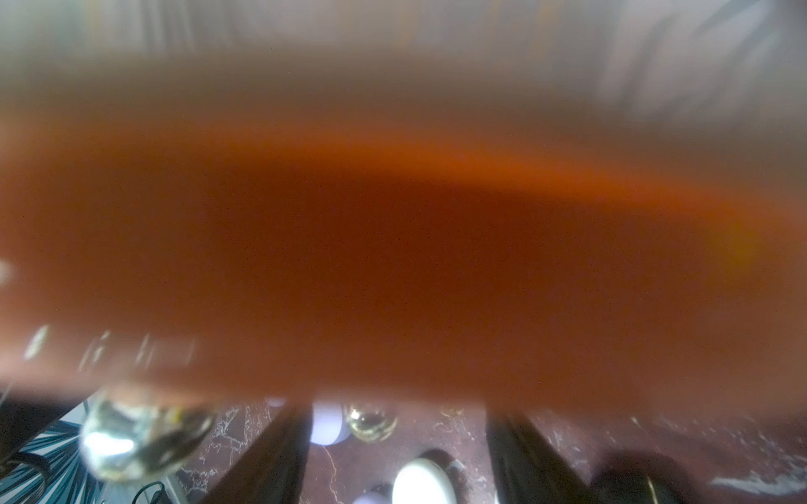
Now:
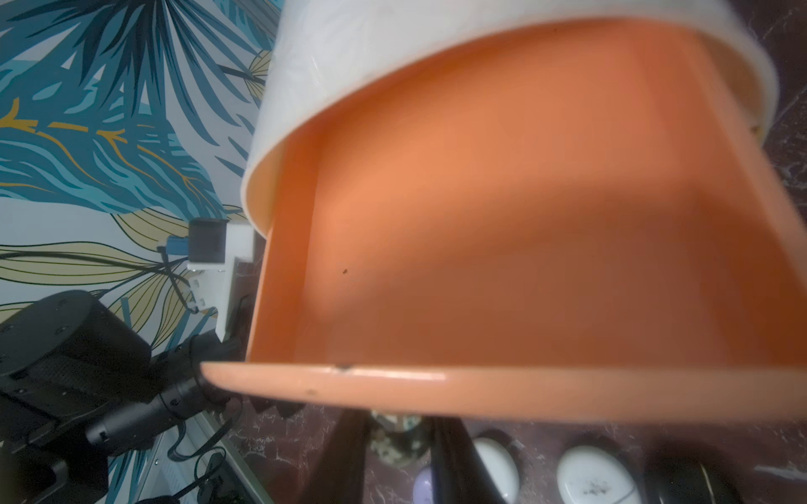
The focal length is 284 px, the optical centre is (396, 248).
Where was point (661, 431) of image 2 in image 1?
[608, 440]
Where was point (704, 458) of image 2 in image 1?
[655, 472]
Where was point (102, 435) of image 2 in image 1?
moved
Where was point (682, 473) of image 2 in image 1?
[627, 489]
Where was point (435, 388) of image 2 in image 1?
moved
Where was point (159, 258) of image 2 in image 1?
hidden
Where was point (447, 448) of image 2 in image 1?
on the gripper
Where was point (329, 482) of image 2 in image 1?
on the gripper
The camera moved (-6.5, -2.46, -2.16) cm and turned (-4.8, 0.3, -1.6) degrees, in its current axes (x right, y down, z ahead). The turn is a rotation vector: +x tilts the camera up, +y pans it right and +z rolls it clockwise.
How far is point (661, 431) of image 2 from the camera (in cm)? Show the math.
Same point in image 1: (608, 440)
Lens distortion: small, but non-square pixels can throw off triangulation
Estimated depth ≈ 20.4 cm
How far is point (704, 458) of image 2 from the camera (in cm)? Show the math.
Same point in image 1: (655, 472)
Lens distortion: small, but non-square pixels can throw off triangulation
Estimated depth ≈ 19.0 cm
